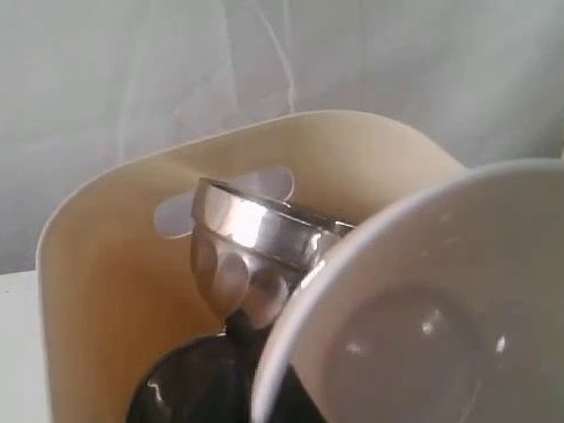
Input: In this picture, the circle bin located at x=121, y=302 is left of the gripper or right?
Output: Left
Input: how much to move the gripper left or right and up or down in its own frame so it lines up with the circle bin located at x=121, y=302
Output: Left by 6.5 centimeters, down by 5.7 centimeters
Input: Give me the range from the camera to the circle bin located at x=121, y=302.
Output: 29.6 centimeters
